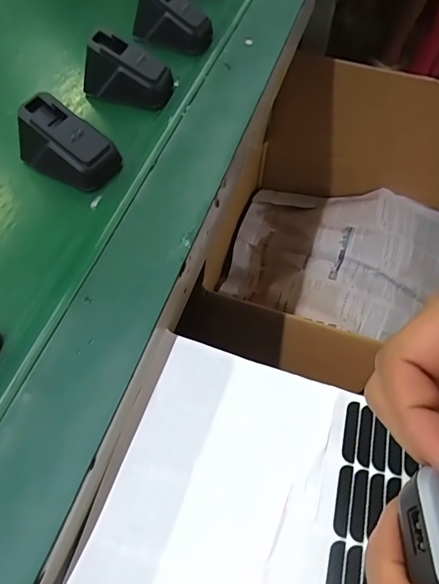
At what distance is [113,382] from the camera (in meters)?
0.24

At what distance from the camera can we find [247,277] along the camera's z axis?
79.6 centimetres

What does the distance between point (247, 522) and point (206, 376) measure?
3.36 inches

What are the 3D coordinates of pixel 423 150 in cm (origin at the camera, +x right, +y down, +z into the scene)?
(34.6, -24.0, 73.8)

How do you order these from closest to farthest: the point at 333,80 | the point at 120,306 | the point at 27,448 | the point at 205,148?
the point at 27,448 < the point at 120,306 < the point at 205,148 < the point at 333,80

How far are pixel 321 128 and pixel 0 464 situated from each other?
72.9cm

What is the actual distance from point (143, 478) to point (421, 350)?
166 millimetres

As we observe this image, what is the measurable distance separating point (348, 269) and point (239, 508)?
583mm

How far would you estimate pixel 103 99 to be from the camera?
0.37m

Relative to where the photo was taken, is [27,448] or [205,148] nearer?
[27,448]

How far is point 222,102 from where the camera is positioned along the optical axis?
0.36 metres

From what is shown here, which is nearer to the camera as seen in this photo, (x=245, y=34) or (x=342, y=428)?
(x=342, y=428)

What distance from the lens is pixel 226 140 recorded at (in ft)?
1.09

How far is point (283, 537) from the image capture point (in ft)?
0.76

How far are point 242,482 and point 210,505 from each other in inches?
0.84

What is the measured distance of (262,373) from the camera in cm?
28.0

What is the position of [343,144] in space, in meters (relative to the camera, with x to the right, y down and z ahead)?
(0.223, -0.265, 0.783)

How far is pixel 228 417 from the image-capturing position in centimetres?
26.2

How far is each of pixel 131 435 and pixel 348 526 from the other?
0.13 m

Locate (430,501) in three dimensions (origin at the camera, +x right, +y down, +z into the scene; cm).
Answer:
(6.5, 6.4, 13.3)

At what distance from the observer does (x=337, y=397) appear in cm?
27.6

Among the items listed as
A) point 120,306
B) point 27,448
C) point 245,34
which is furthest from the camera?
point 245,34

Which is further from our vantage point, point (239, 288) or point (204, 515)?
point (239, 288)
